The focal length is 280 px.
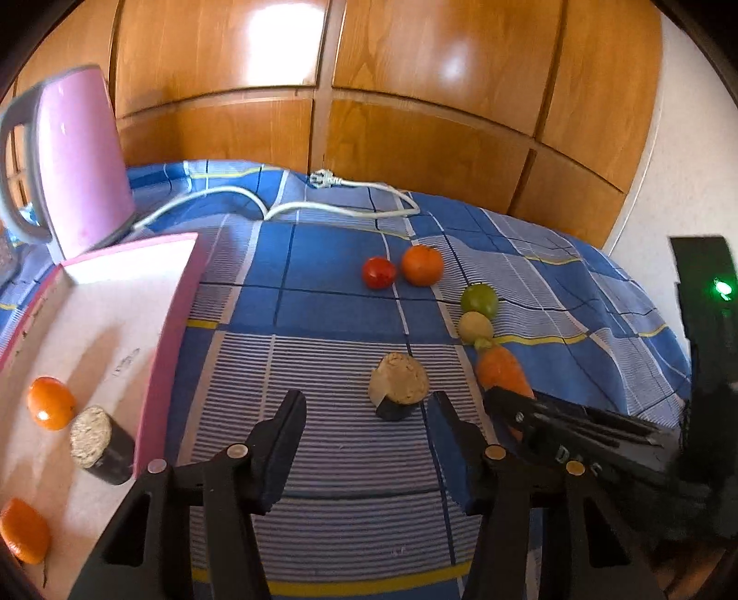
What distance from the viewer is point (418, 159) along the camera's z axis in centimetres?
40.8

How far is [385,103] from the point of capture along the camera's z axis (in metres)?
0.338

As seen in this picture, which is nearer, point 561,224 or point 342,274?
point 342,274

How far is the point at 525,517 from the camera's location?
0.156 feet

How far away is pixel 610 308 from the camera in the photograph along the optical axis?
312 mm

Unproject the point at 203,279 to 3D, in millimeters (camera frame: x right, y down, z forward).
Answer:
(-139, -36, 211)

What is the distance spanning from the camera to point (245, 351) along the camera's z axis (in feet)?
0.559

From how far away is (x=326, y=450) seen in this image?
134 mm

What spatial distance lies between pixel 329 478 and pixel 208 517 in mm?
85

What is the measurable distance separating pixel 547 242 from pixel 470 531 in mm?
477

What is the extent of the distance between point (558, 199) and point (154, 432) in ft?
2.323

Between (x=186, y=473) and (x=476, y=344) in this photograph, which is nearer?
(x=186, y=473)

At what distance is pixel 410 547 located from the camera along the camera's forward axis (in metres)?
0.100

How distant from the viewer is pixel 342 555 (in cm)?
9.4

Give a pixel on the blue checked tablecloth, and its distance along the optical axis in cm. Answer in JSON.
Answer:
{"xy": [322, 323], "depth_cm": 20.1}

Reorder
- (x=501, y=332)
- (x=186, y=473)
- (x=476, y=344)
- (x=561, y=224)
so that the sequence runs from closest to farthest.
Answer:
(x=186, y=473) → (x=476, y=344) → (x=501, y=332) → (x=561, y=224)

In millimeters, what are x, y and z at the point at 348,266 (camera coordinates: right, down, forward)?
(-17, -51, 254)

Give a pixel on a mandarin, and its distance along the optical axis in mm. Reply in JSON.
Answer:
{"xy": [422, 265], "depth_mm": 240}

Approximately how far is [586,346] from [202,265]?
372 mm
